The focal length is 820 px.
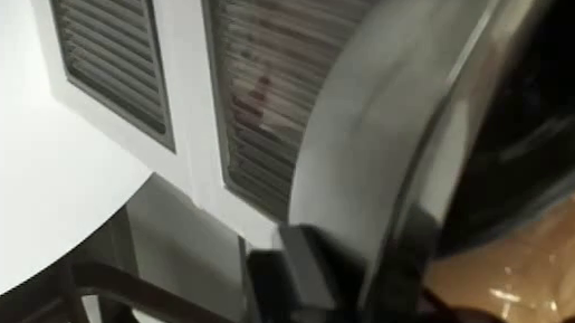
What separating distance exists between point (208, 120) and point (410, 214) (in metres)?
0.408

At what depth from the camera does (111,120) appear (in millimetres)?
672

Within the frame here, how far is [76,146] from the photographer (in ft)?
2.678

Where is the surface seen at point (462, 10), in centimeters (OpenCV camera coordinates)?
(2.7, -2.4, 13.7)

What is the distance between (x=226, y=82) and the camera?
50.2 centimetres

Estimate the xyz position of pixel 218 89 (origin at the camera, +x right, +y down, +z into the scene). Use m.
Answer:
(-0.044, -0.044, 0.511)

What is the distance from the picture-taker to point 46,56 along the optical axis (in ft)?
2.454

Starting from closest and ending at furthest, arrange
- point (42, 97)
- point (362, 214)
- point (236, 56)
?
point (362, 214), point (236, 56), point (42, 97)

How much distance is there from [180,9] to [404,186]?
0.399m

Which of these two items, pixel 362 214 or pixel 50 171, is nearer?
pixel 362 214

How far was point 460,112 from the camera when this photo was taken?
5.13 inches

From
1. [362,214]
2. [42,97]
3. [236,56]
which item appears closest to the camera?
[362,214]

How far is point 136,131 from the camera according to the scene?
634 mm

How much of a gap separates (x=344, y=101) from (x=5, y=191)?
2.255 ft

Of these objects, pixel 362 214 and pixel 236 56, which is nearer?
pixel 362 214

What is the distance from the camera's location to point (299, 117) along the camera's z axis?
45.7cm

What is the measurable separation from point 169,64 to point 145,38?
0.034 meters

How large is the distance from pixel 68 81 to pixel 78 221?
190 mm

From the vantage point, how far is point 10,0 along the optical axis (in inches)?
28.47

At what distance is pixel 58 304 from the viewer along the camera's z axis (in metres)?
1.179

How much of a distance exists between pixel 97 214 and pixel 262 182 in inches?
15.75

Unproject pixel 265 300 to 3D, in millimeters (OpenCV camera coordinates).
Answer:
(-4, 23, 138)
